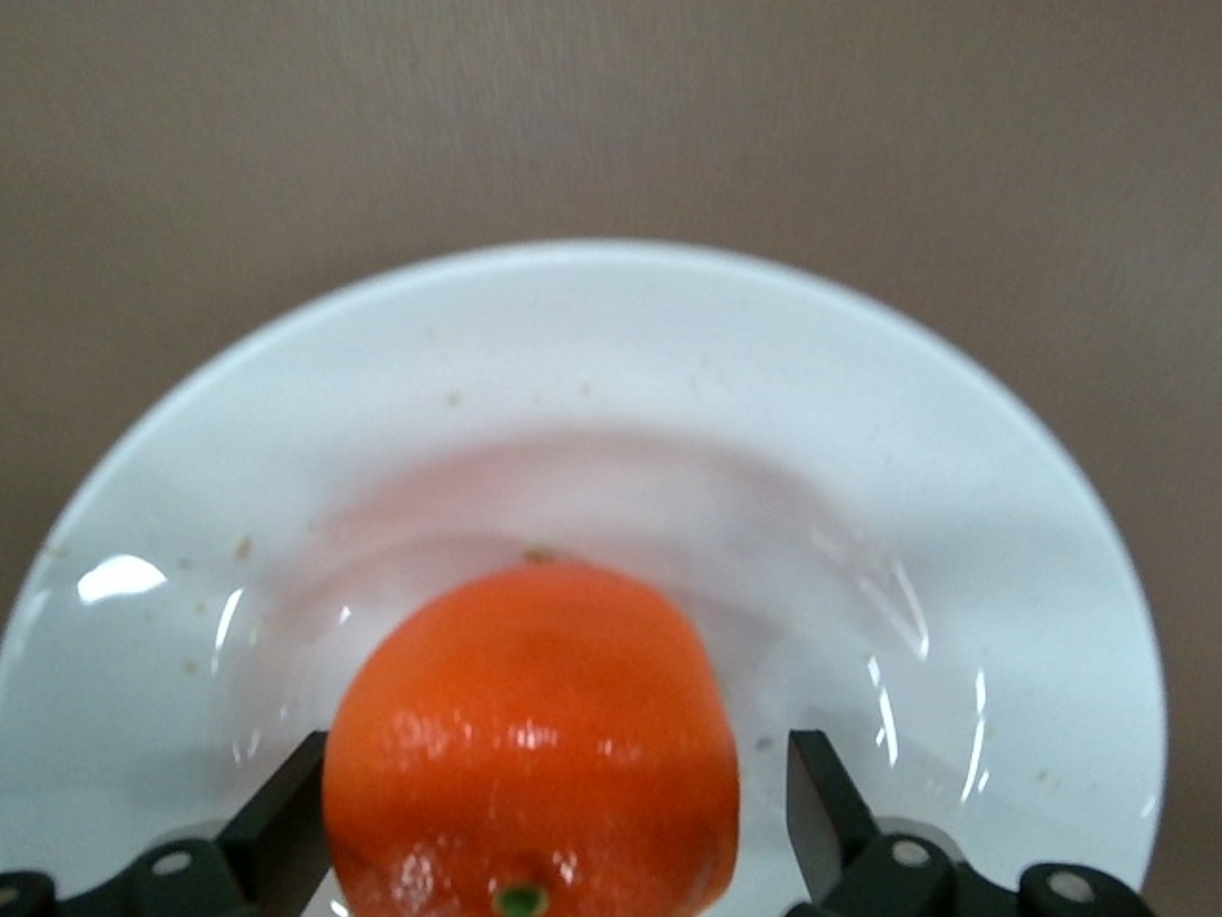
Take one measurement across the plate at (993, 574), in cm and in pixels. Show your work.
True size: about 21.2 cm
Opposite edges: (38, 555), (1145, 598)
Apparent size = sqrt((1145 - 38)^2 + (598 - 555)^2) = 1108 px
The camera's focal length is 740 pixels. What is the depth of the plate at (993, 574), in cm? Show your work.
Depth = focal length * true size / apparent size = 740 * 21.2 / 1108 = 14.2 cm
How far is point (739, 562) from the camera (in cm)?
15.7
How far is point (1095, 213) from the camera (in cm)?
15.1
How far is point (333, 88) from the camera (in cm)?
14.2
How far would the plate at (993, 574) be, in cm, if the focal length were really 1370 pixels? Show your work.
Depth = focal length * true size / apparent size = 1370 * 21.2 / 1108 = 26.2 cm
